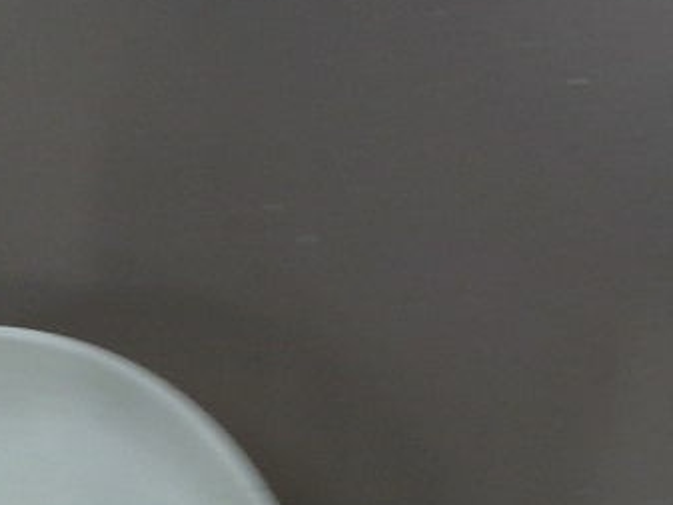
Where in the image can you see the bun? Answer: Not in view.
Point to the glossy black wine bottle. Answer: No glossy black wine bottle in this image.
